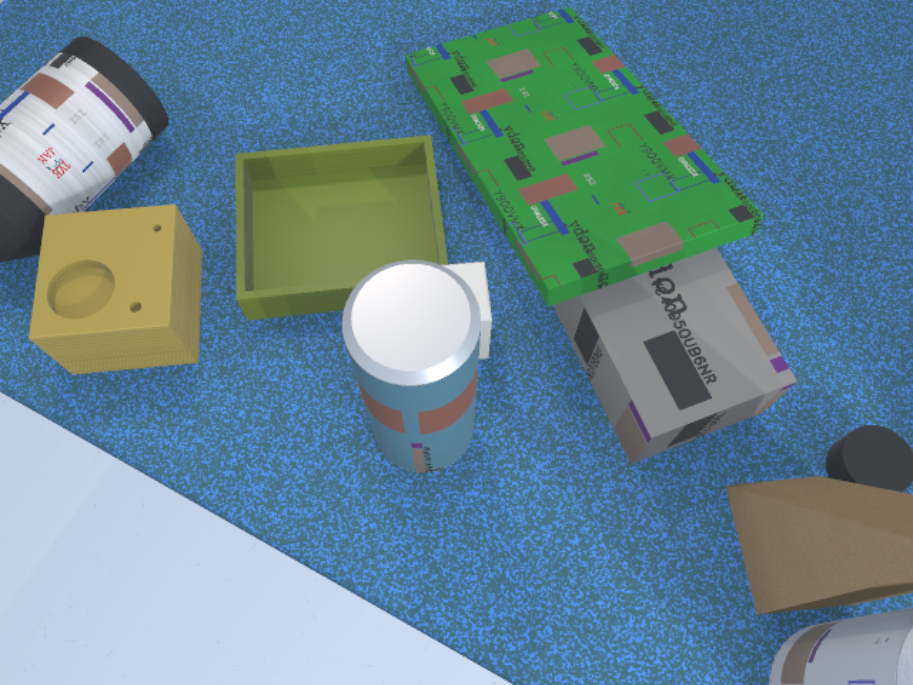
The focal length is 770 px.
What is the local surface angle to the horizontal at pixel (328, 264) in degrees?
0°
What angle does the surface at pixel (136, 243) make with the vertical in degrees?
90°
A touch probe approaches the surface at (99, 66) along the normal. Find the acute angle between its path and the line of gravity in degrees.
18°
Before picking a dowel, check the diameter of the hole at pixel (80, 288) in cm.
3.4cm
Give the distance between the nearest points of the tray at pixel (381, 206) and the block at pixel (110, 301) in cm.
2.6cm
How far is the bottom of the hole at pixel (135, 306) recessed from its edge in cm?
0.5cm
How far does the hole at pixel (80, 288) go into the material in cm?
0.8cm
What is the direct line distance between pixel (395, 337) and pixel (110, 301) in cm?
18.3cm
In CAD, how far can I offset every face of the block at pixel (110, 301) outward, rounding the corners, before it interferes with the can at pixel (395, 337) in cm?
10.4cm
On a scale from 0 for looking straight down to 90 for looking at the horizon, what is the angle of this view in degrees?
24°
